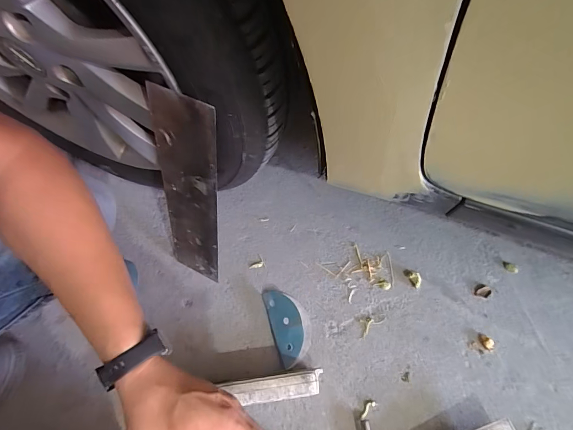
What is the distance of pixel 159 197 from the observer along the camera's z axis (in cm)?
63.5

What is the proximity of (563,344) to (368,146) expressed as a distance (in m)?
0.447

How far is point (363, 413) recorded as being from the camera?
0.489 m

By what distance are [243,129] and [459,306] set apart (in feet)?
1.456

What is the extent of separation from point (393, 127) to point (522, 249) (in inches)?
15.20

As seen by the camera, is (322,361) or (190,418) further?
(322,361)

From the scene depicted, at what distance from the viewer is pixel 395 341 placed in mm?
531

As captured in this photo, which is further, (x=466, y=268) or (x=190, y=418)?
(x=466, y=268)

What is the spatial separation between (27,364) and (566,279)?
86.8 cm

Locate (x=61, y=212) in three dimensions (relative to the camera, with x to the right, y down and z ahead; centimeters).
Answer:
(-19.1, -0.2, 28.9)

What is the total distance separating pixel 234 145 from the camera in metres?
0.396

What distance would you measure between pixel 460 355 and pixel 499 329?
77 mm

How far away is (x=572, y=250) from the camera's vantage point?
1.902 feet

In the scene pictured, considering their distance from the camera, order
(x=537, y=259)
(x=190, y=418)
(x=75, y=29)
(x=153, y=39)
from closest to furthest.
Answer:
(x=190, y=418) < (x=153, y=39) < (x=75, y=29) < (x=537, y=259)

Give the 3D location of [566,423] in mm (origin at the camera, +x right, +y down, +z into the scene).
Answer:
(392, 293, 477)

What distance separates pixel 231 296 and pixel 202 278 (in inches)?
2.34

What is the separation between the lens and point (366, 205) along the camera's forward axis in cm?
63.0

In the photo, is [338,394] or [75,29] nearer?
[75,29]

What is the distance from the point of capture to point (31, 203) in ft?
0.923

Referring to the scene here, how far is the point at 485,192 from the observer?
1.038 feet

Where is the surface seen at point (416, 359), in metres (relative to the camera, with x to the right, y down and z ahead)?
(0.198, 0.220, 0.520)

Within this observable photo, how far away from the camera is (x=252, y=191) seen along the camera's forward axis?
64.0cm

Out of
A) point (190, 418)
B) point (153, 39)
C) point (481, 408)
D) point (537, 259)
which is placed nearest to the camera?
point (190, 418)
